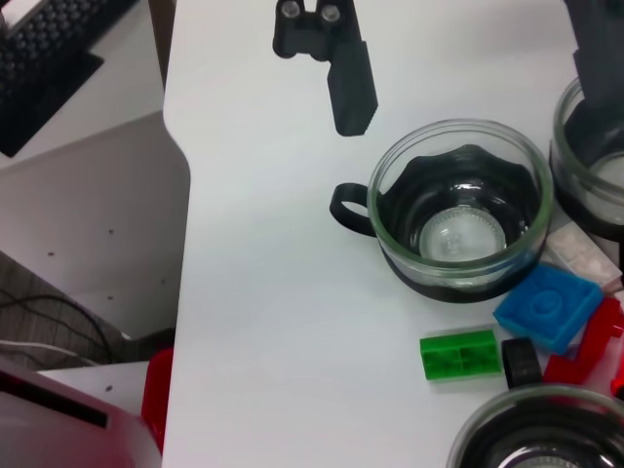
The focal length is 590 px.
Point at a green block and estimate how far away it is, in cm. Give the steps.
Location: (458, 353)
Edges: (457, 333), (463, 376)
Span in pixels = sqrt((463 - 457)**2 + (376 - 333)**2) = 43 px
True span ~ 1.8 cm
Depth = focal length * true span / span in pixels = 590 * 1.8 / 43 = 24.7 cm
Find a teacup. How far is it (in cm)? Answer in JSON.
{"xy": [458, 210], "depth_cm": 30.0}
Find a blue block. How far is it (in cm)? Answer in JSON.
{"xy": [548, 307], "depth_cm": 25.6}
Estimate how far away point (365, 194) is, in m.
0.28
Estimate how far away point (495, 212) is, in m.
0.29
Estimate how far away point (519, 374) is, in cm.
22.8
